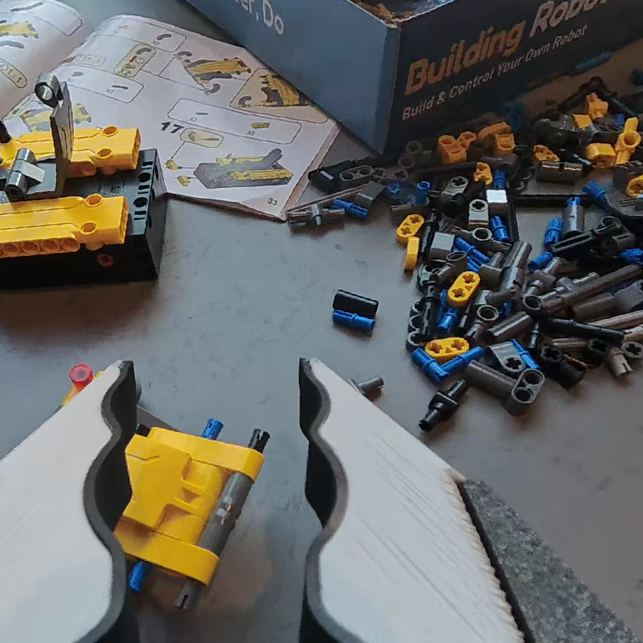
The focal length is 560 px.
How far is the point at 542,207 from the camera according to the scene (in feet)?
0.906

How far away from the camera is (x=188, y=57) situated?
0.348m

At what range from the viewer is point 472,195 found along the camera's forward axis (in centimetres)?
26.6

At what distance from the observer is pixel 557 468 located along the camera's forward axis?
0.192 meters

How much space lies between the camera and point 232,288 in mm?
240

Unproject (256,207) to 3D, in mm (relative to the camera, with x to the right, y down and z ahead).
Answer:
(-33, -49, 272)

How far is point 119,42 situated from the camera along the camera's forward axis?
0.348m

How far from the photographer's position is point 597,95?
1.057 feet

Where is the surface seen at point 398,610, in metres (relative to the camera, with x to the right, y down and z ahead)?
(0.010, 0.038, 0.070)

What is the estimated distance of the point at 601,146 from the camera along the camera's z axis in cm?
28.9

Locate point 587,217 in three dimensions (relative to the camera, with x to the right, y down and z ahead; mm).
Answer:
(106, -38, 272)

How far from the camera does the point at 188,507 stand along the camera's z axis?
5.62 inches
